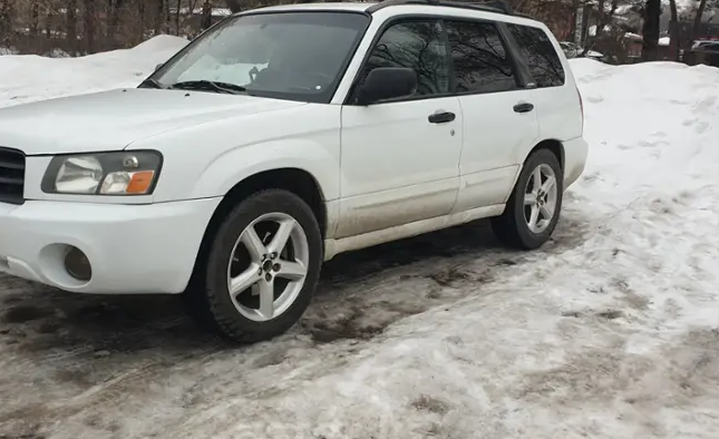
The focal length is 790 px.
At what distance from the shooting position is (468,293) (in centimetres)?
486

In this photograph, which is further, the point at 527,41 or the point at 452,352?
the point at 527,41

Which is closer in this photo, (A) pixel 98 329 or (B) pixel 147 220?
(B) pixel 147 220

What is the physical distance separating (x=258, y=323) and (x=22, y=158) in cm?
134

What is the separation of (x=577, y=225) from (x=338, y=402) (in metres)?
3.84

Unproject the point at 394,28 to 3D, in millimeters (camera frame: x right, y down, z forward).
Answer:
(207, -1151, 4726)

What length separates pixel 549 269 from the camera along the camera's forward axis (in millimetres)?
5380

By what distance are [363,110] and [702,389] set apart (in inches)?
86.0

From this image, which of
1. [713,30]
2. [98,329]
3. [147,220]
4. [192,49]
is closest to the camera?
[147,220]

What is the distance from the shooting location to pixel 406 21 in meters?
4.84

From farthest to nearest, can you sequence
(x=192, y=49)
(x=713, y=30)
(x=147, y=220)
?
1. (x=713, y=30)
2. (x=192, y=49)
3. (x=147, y=220)

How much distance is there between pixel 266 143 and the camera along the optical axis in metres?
3.79

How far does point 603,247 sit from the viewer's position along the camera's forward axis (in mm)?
5837

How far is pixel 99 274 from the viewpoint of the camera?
3.34 meters

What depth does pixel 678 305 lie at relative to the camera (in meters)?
4.79

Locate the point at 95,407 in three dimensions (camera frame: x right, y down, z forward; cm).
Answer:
(-109, 78, 322)

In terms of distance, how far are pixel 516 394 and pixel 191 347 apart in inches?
62.4

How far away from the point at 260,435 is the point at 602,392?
1590mm

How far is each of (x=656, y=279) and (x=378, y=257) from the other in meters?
1.85

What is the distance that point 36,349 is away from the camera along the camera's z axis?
374cm

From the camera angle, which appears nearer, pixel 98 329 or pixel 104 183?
pixel 104 183

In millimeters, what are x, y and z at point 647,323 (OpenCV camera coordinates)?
(1622, 588, 4499)

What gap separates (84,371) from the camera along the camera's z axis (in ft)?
11.6
